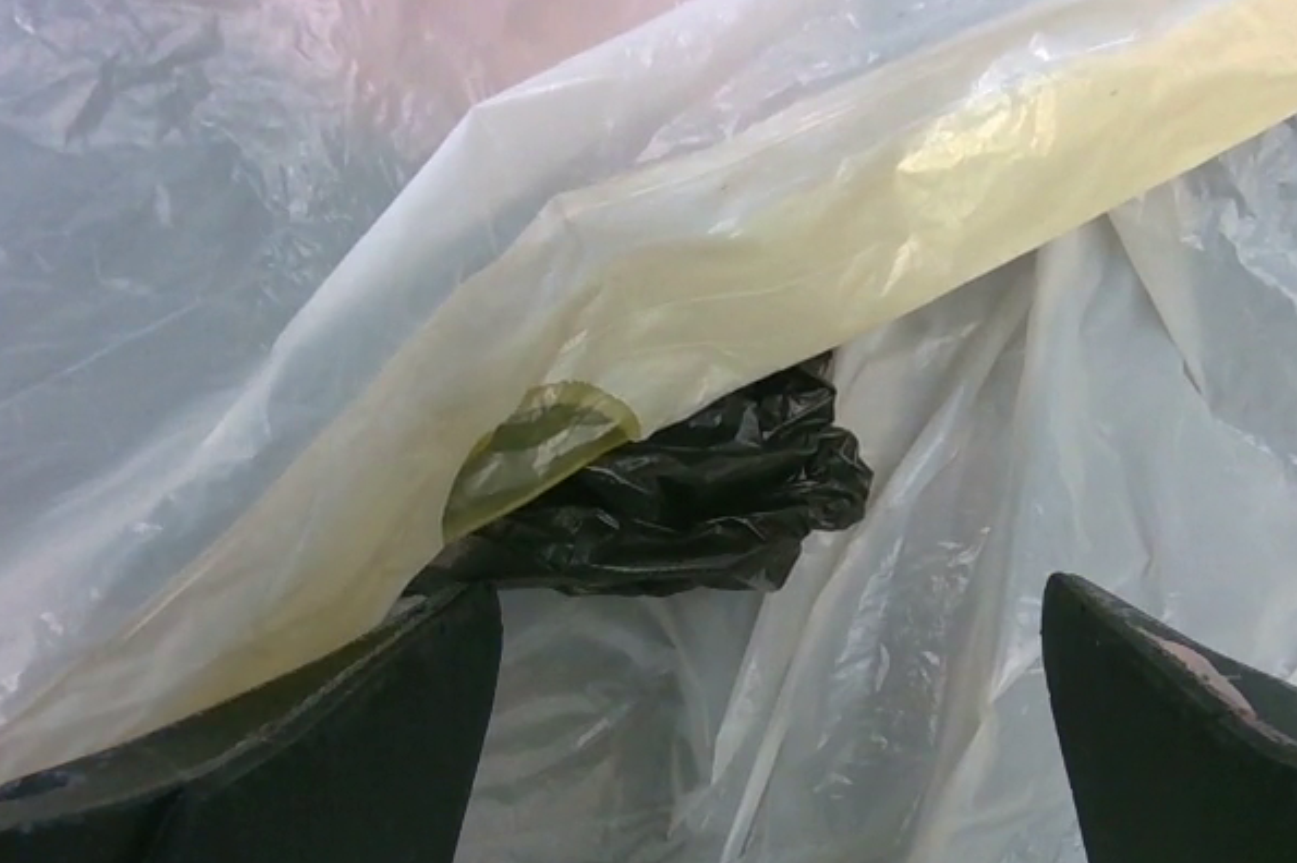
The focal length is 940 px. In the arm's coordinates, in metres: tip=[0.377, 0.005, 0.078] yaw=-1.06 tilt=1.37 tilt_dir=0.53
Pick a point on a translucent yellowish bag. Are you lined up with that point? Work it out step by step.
Translucent yellowish bag: pixel (1060, 197)
Going straight down, the gripper lands at: (802, 701)
Error right in the picture ≈ 0.051 m
Error up in the picture ≈ 0.058 m
Picture right, in the arm's axes = (cos(yaw), sin(yaw)) = (cos(-1.06), sin(-1.06)) = (0.489, -0.872)
Picture up, in the arm's axes = (-sin(yaw), cos(yaw)) = (0.872, 0.489)
Move = error right × picture right + error up × picture up = 0.051 × (0.489, -0.872) + 0.058 × (0.872, 0.489) = (0.076, -0.016) m
Goal = tip + move = (0.377, 0.005) + (0.076, -0.016) = (0.453, -0.011) m
Length of the move = √(0.076² + (-0.016)²) = 0.078 m
Lined up (within 0.02 m)? 0.078 ≥ 0.02, so no
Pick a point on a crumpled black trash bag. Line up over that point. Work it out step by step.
Crumpled black trash bag: pixel (683, 506)
Going straight down, the gripper lands at: (802, 701)
Error right in the picture ≈ -0.012 m
Error up in the picture ≈ 0.015 m
Picture right, in the arm's axes = (cos(yaw), sin(yaw)) = (cos(-1.06), sin(-1.06)) = (0.489, -0.872)
Picture up, in the arm's axes = (-sin(yaw), cos(yaw)) = (0.872, 0.489)
Move = error right × picture right + error up × picture up = -0.012 × (0.489, -0.872) + 0.015 × (0.872, 0.489) = (0.007, 0.018) m
Goal = tip + move = (0.377, 0.005) + (0.007, 0.018) = (0.384, 0.023) m
Length of the move = √(0.007² + 0.018²) = 0.019 m
Lined up before the move (within 0.02 m)? 0.019 < 0.02, so yes
